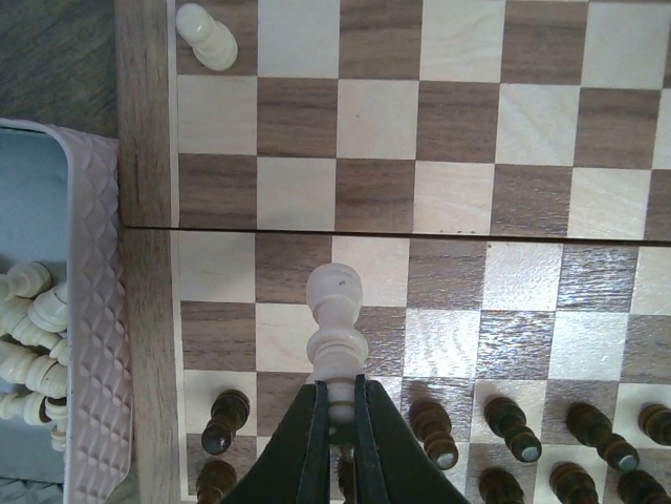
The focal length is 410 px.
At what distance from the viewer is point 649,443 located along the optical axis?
176 millimetres

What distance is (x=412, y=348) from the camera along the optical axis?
0.17 meters

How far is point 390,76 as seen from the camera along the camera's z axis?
0.507 ft

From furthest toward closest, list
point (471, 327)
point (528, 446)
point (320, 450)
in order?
1. point (471, 327)
2. point (528, 446)
3. point (320, 450)

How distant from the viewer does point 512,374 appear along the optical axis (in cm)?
17.2

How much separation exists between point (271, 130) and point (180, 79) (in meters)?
0.04

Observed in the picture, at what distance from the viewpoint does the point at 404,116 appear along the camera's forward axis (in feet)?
0.51

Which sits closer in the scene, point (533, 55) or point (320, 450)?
point (320, 450)

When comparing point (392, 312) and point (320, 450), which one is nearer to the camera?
point (320, 450)

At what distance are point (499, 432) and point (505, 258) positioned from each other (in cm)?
7.0

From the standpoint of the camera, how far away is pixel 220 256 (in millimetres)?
165

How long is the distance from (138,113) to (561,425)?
0.22 meters

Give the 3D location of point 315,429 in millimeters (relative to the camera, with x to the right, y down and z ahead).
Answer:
(-4, 29, 68)

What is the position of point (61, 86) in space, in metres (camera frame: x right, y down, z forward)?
(-0.124, -0.075, 0.181)

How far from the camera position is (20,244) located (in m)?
0.19

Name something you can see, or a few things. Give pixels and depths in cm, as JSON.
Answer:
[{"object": "board", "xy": [452, 126], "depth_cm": 15.7}]

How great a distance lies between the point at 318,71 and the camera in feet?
0.51

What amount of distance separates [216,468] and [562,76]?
212 millimetres
